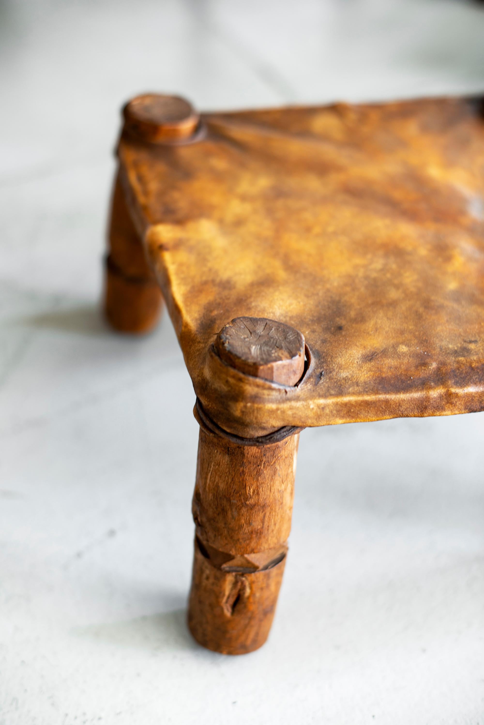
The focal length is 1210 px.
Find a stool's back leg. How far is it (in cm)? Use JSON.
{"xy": [128, 275], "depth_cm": 98.4}
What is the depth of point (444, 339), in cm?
71.6
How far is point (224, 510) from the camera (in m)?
0.699
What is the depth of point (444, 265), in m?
0.778
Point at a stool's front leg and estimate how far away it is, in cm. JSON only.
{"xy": [243, 500], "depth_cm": 69.1}
